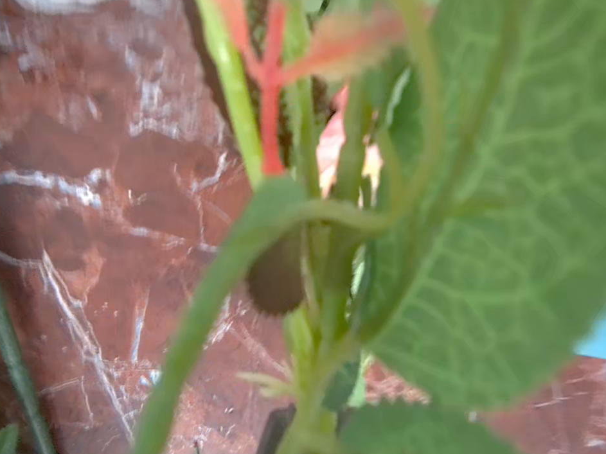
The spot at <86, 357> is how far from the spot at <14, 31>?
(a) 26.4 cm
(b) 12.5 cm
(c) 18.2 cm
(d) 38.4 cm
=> (c) 18.2 cm
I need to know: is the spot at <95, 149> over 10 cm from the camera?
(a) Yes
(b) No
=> (a) Yes
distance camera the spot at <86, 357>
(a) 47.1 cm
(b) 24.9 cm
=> (b) 24.9 cm
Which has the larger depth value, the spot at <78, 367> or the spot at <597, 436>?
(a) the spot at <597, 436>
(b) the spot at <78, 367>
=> (a) the spot at <597, 436>
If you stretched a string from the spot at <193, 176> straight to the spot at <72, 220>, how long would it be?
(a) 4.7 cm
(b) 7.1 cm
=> (b) 7.1 cm
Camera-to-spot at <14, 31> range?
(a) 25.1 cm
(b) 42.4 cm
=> (a) 25.1 cm
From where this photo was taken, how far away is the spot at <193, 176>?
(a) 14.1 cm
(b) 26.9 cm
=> (b) 26.9 cm
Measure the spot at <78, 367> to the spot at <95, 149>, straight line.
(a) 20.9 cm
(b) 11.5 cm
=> (b) 11.5 cm
